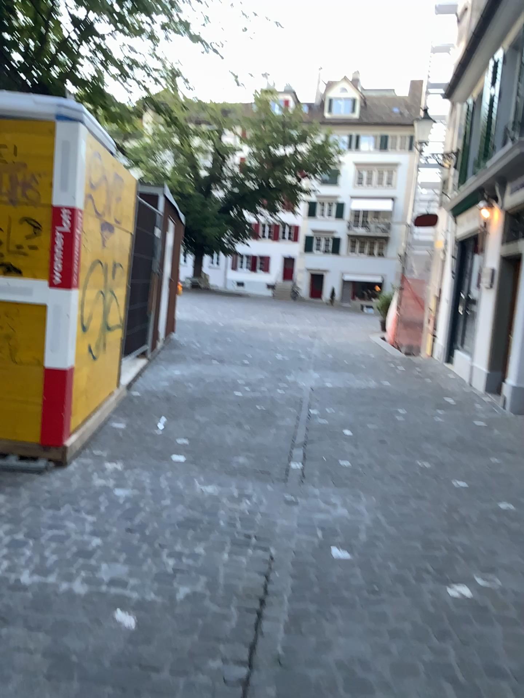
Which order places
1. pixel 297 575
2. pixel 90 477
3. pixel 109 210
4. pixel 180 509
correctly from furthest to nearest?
pixel 109 210 > pixel 90 477 > pixel 180 509 > pixel 297 575

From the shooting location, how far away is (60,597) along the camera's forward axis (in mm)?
2260

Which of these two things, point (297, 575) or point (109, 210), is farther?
point (109, 210)

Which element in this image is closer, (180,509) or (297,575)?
(297,575)

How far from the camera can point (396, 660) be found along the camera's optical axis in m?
2.09

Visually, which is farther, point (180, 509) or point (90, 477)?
point (90, 477)

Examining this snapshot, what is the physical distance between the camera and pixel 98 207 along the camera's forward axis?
4.52m

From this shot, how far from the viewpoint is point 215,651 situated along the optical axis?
2045mm

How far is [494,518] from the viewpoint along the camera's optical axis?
3238 mm

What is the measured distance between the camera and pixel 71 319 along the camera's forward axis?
12.4 ft

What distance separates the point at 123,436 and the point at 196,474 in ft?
3.07

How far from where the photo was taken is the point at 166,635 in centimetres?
209

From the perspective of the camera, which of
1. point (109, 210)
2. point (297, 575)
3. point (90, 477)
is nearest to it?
point (297, 575)

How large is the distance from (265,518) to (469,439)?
2.42 m

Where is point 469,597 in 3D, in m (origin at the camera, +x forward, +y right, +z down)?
(2.48, 0.89, 1.09)

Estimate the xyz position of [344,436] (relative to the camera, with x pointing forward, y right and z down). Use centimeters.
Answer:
(483, 69, 79)

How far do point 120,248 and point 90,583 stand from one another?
2.97 metres

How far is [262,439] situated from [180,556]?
2274 millimetres

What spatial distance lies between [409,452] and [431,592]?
1.92 m

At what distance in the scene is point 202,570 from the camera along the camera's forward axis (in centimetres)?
259

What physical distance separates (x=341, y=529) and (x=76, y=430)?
6.85 feet

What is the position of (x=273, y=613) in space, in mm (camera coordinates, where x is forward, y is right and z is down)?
(2283, 47, 1070)

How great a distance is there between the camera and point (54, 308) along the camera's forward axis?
365cm
